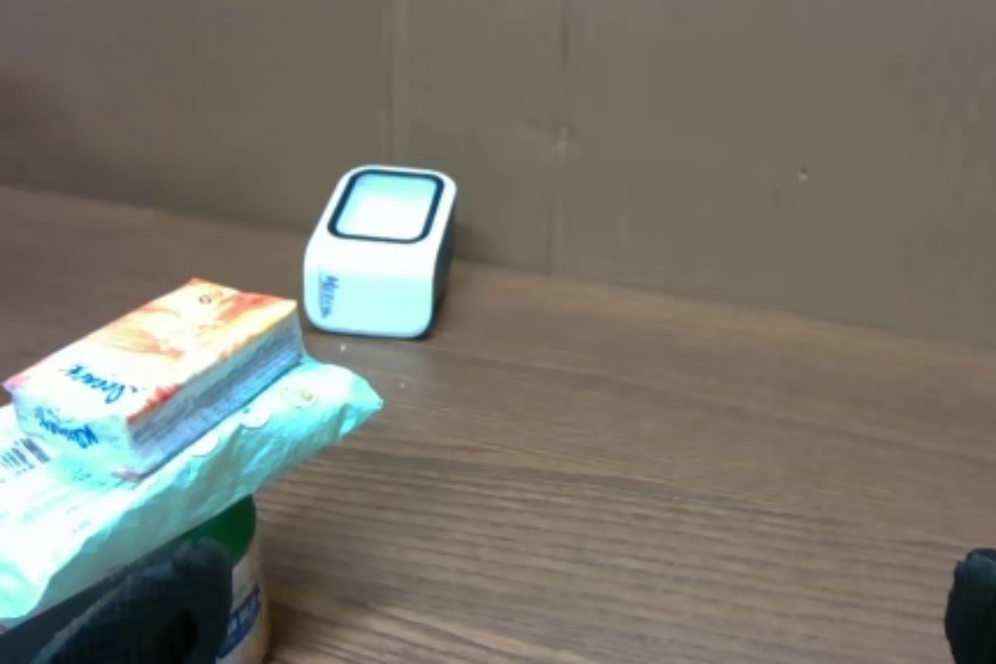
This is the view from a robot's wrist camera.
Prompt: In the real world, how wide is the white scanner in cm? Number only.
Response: 9.4

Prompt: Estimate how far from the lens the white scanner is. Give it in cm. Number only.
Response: 50.8

